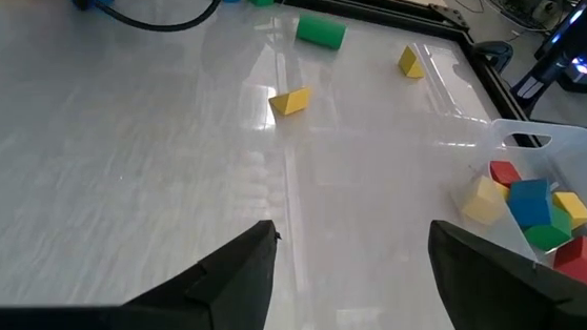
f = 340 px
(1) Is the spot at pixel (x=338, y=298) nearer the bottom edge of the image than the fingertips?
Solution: Yes.
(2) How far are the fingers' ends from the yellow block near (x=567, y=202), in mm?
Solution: About 332 millimetres straight-line.
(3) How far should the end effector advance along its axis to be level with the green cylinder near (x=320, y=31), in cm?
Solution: Around 38.8 centimetres to go.
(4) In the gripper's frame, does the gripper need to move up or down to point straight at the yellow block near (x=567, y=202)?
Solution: For pointing at the yellow block near (x=567, y=202), the required vertical shift in the gripper's own frame is down.
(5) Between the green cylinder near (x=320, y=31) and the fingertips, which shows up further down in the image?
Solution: The fingertips are further down in the image.
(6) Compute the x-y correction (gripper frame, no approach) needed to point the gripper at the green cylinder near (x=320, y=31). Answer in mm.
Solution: Move the gripper 6 millimetres left and 83 millimetres up.
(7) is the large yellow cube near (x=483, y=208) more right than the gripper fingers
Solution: yes
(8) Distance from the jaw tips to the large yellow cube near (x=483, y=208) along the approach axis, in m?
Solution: Approx. 0.194 metres.
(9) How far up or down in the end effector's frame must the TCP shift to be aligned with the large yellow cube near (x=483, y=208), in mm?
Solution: It's 79 millimetres down in the gripper's frame.
